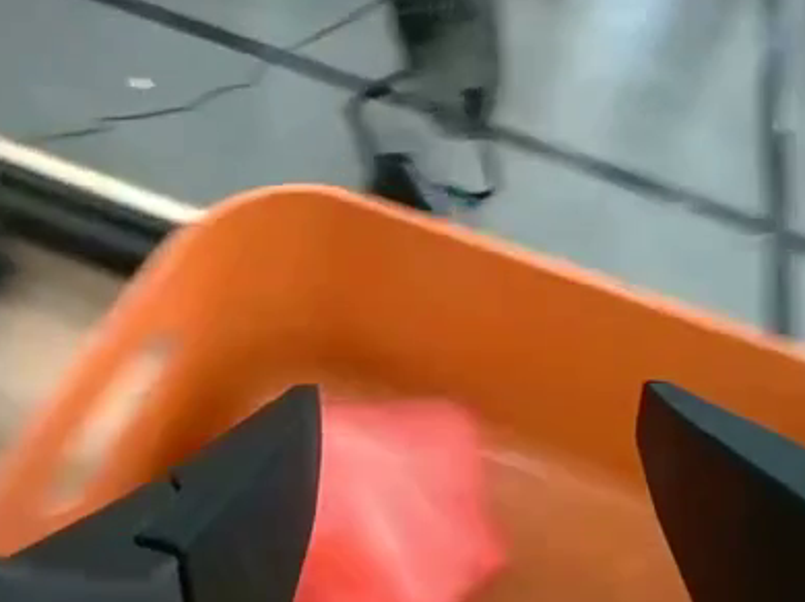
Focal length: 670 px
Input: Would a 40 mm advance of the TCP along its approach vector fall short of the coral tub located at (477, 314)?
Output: yes
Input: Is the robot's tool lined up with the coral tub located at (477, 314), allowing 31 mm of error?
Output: yes
